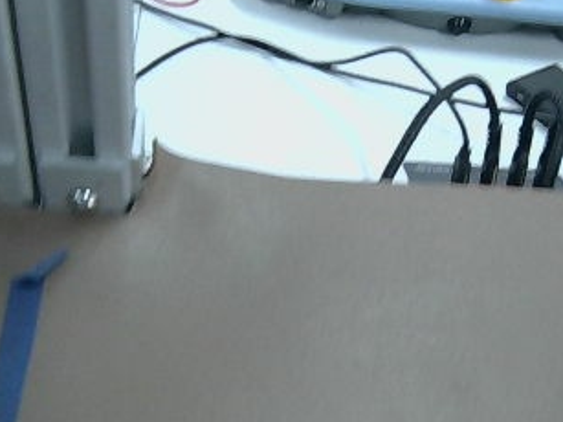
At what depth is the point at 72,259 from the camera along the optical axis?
28.6 centimetres

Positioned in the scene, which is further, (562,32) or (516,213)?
(562,32)

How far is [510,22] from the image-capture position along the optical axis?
1.953 feet

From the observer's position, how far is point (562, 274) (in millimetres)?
306

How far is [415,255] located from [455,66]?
30.1cm

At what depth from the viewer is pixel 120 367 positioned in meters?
0.260

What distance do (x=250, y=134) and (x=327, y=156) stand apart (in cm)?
4.8

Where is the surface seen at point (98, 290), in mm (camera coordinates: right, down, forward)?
(-59, 26, 279)

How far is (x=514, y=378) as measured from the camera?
0.893 ft

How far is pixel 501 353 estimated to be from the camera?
10.97 inches

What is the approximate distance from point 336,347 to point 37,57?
0.126m

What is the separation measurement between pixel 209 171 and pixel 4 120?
0.258ft

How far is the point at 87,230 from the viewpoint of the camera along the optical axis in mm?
293

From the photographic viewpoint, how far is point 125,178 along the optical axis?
28.7 cm

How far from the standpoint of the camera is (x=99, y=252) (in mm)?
289

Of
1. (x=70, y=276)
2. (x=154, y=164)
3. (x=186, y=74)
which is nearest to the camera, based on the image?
(x=70, y=276)

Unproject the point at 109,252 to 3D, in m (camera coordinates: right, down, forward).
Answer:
(-0.058, 0.014, 0.290)

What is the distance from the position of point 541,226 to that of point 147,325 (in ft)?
0.509

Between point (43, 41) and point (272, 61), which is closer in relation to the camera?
point (43, 41)

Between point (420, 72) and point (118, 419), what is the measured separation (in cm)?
38.0

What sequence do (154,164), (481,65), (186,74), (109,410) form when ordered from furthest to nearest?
(481,65) > (186,74) > (154,164) > (109,410)

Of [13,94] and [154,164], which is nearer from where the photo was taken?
[13,94]

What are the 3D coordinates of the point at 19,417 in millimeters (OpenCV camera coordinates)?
(-75, 59, 246)
